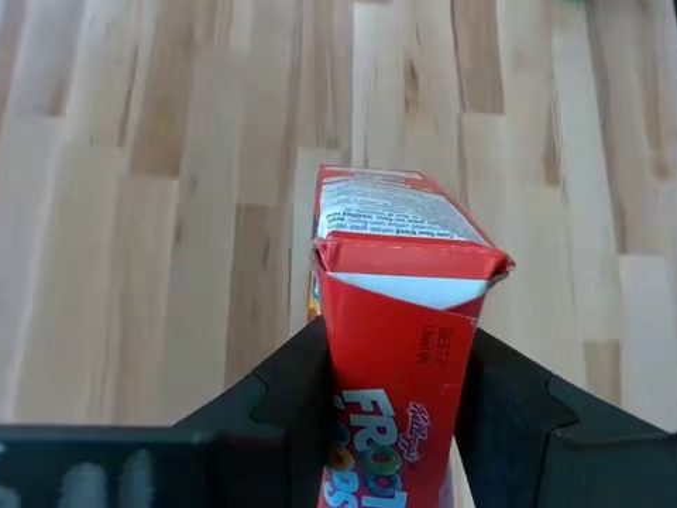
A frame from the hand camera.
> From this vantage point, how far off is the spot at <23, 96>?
0.356 m.
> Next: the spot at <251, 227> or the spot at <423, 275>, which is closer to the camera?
The spot at <423, 275>.
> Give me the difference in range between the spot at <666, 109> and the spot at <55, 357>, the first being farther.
0.096 m.
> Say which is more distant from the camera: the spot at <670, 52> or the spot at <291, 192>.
The spot at <670, 52>.
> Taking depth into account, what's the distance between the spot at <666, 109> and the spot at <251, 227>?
0.390 m.
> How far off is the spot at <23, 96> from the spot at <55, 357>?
0.203 m.
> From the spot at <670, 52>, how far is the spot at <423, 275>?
0.502 m.
